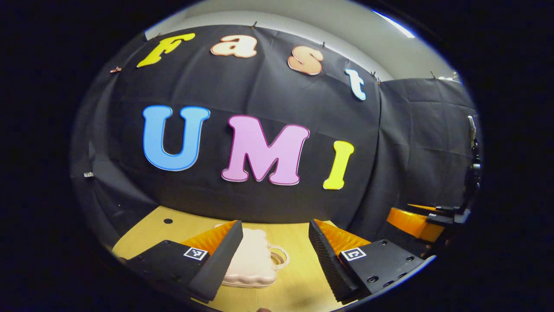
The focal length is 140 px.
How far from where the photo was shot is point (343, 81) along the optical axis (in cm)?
70.8

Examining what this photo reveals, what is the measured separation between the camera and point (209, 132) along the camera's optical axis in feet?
1.675

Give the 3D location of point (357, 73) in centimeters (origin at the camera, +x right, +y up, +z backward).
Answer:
(63.7, 75.9, -75.5)

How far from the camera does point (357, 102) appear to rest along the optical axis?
2.484 ft

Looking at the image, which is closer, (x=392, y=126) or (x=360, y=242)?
(x=360, y=242)

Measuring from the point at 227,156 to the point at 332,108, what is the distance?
0.620 m

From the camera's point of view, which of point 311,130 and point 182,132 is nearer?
point 182,132

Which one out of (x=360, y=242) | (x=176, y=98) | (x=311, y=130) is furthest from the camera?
(x=311, y=130)

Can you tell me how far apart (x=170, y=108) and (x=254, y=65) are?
0.445m

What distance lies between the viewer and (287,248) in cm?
52.0

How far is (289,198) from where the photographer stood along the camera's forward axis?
2.239 feet

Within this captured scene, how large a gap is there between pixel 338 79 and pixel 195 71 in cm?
82.3

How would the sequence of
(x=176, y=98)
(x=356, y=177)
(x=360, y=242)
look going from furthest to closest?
(x=356, y=177) > (x=176, y=98) > (x=360, y=242)

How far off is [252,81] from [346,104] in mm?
576

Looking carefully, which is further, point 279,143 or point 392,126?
point 392,126

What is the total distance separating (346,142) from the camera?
0.725 metres

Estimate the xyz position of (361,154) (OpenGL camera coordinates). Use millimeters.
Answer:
(560, 34, -794)

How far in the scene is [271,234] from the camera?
618 millimetres

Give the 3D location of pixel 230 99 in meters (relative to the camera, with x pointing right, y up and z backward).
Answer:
(-0.196, 0.286, -0.515)

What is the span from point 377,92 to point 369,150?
65.0 centimetres

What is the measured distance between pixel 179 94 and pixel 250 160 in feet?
1.560

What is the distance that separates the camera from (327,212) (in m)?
0.779

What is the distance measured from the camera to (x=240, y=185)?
59.5 centimetres
